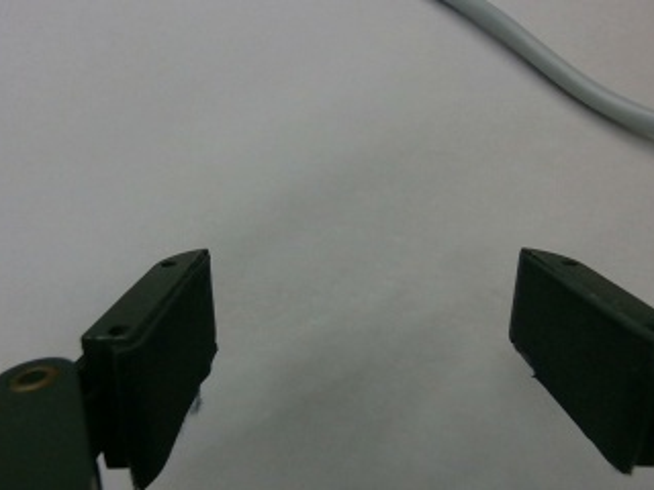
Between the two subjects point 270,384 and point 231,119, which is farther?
point 231,119

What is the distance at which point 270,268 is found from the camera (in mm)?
163

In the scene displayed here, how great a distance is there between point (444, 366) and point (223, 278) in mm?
83

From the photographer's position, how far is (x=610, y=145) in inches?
6.67

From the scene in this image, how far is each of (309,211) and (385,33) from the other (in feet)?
0.33

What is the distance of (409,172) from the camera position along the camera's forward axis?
0.558ft

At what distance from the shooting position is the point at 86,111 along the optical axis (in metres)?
0.21

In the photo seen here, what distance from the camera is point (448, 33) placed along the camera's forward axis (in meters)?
0.20

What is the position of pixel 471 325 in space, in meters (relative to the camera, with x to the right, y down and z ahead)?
(0.048, 0.027, 0.146)

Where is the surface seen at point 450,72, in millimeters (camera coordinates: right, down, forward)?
(54, -75, 193)

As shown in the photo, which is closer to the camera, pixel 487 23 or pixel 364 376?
pixel 364 376

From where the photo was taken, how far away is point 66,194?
0.19 meters

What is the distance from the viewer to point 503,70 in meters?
0.19

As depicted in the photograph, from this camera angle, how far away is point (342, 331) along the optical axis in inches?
5.81

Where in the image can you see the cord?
(601, 96)

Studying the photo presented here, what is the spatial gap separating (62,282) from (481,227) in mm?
159

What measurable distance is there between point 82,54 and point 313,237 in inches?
6.44
